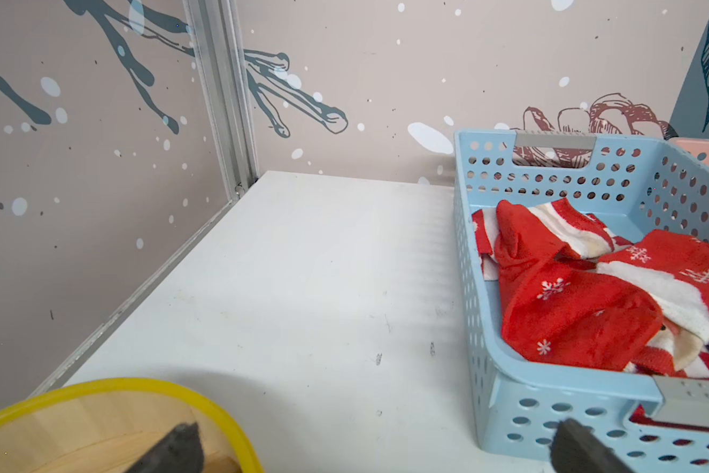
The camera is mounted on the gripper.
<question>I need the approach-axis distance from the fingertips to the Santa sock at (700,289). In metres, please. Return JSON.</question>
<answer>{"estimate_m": 0.123}</answer>
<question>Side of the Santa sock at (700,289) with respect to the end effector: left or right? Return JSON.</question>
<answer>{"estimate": "right"}</answer>
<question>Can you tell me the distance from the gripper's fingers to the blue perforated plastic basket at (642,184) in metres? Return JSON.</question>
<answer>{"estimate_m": 0.413}</answer>
